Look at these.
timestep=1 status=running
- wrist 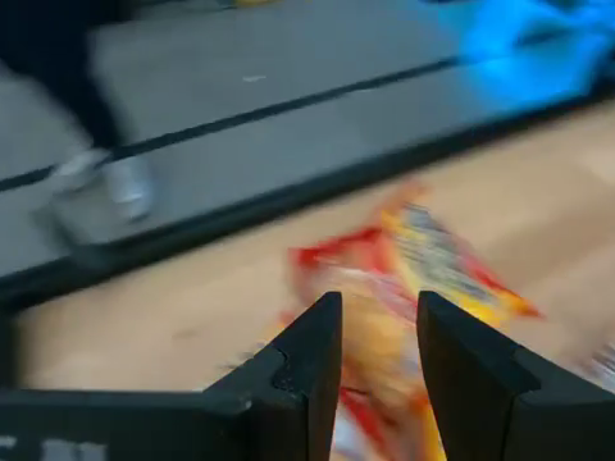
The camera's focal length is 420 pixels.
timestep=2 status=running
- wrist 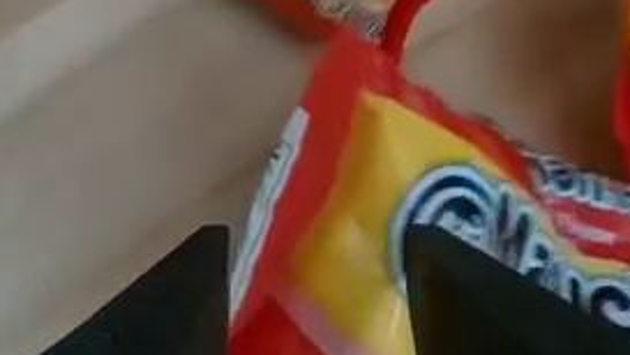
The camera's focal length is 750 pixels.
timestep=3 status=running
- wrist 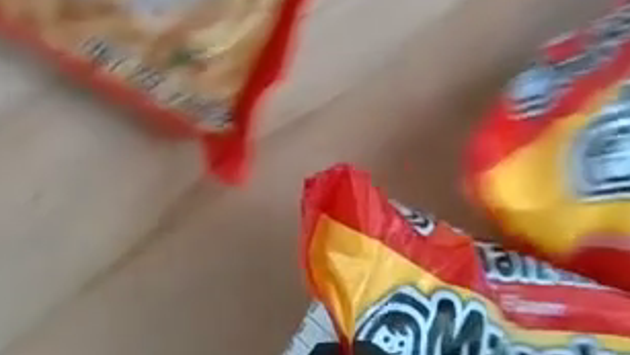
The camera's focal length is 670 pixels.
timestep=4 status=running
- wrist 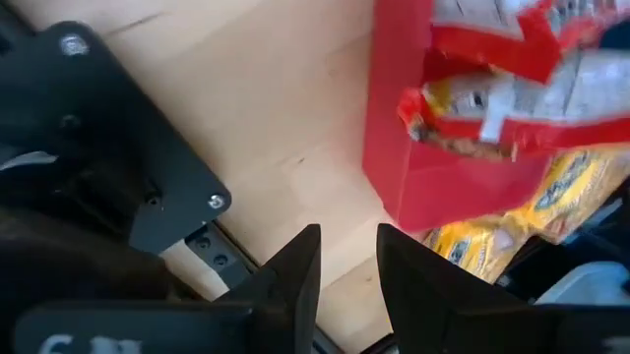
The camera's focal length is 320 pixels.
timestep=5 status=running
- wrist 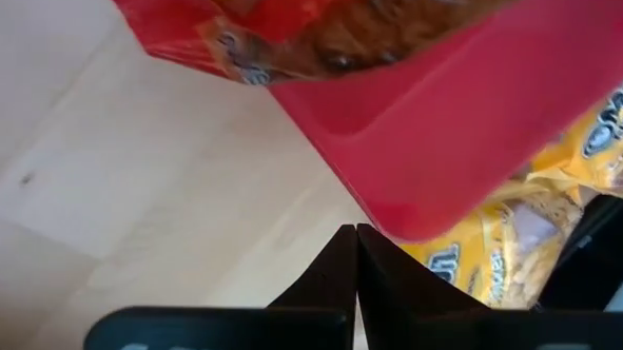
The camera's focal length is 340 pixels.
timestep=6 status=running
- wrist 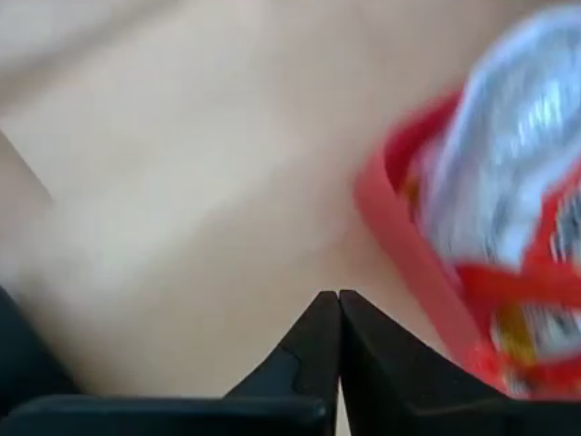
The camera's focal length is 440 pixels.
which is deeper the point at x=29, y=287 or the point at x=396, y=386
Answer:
The point at x=29, y=287
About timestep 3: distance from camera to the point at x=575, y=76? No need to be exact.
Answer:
Approx. 15 cm
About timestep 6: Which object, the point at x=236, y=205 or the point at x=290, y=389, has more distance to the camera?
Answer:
The point at x=236, y=205
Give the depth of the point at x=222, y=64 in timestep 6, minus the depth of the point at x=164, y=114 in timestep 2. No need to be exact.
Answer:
8 cm
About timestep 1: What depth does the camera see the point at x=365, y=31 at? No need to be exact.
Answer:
Approx. 230 cm
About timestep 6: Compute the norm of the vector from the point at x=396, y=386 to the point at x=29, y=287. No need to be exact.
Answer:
Approx. 20 cm
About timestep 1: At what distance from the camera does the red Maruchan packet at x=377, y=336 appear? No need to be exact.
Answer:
Approx. 26 cm
